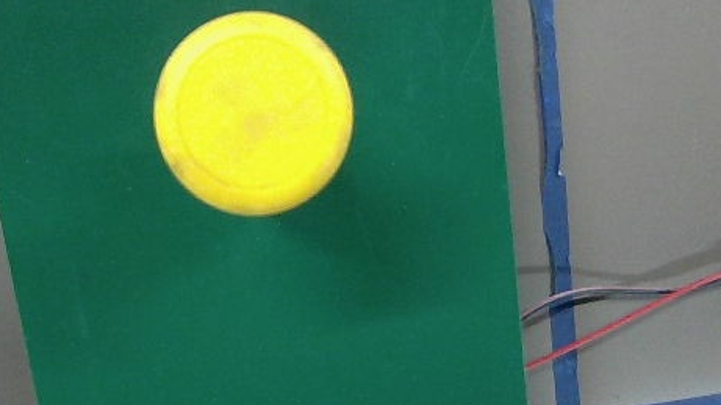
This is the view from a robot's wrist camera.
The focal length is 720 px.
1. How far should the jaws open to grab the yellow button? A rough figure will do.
I'd say 44 mm.
